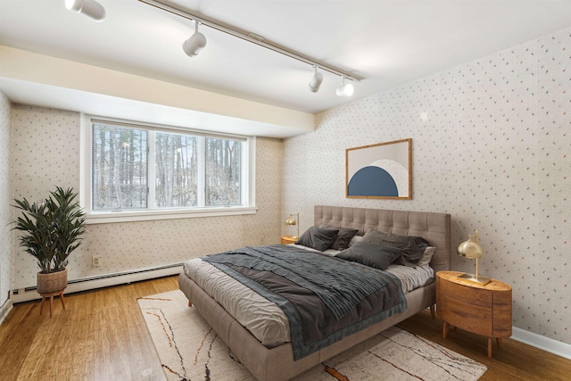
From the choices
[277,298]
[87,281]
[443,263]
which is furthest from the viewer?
[87,281]

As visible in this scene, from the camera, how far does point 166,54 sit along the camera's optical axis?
8.66 ft

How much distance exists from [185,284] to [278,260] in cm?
107

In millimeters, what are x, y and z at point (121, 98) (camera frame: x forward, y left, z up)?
(2961, 1809, 1015)

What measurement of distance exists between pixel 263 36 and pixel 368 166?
2.22 metres

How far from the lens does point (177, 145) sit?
4.46 metres

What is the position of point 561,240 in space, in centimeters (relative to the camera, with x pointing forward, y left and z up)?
(225, -232, -42)

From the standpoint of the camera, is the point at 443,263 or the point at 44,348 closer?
the point at 44,348

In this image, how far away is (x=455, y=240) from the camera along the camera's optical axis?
289 cm

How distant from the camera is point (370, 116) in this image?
3.78m

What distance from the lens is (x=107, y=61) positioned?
274 centimetres

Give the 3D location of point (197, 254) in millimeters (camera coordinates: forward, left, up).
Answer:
(4539, 1488, -1088)

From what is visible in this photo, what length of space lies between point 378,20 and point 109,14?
6.76ft

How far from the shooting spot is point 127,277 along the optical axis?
3848mm

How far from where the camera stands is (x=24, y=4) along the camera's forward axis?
75.8 inches

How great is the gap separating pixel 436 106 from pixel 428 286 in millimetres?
1994

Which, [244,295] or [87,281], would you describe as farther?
[87,281]

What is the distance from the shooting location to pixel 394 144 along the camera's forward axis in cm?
347

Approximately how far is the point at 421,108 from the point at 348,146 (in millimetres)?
1144

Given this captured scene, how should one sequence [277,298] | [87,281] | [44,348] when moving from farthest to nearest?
[87,281] → [44,348] → [277,298]

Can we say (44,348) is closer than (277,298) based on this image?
No

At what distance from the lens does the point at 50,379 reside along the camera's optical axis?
6.28ft

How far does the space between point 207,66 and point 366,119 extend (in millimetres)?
2233
